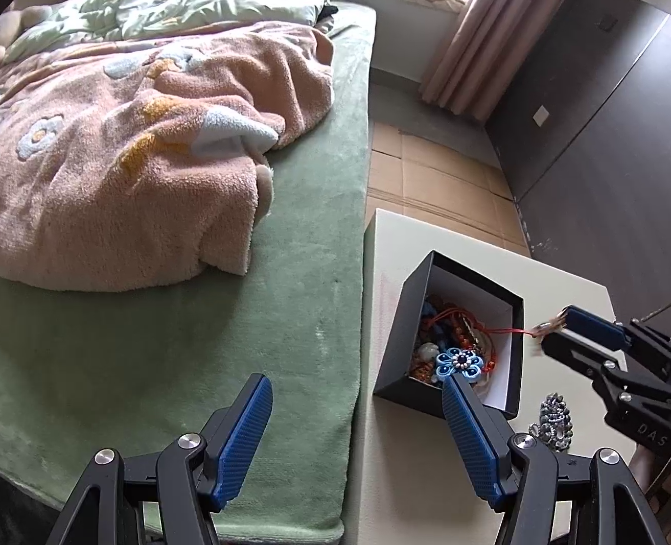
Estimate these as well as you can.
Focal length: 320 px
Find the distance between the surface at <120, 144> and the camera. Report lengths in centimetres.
approximately 19.4 cm
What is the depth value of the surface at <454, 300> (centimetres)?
approximately 28.1 cm
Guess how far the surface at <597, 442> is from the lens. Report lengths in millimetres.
approximately 246 mm
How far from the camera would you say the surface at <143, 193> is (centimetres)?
approximately 18.8 cm
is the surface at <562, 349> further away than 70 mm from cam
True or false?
true
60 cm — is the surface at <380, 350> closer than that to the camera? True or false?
true
